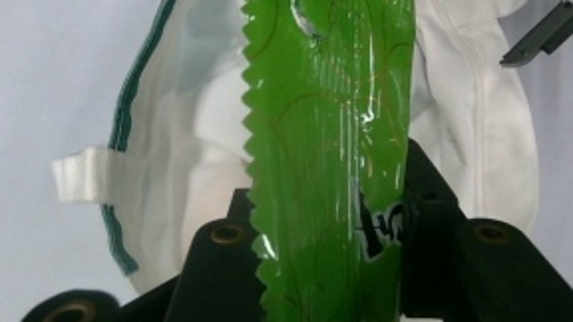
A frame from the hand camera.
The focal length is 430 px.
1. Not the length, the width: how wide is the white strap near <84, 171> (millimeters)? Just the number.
22
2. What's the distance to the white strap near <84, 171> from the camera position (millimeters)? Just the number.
186
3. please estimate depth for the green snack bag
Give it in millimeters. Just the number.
71
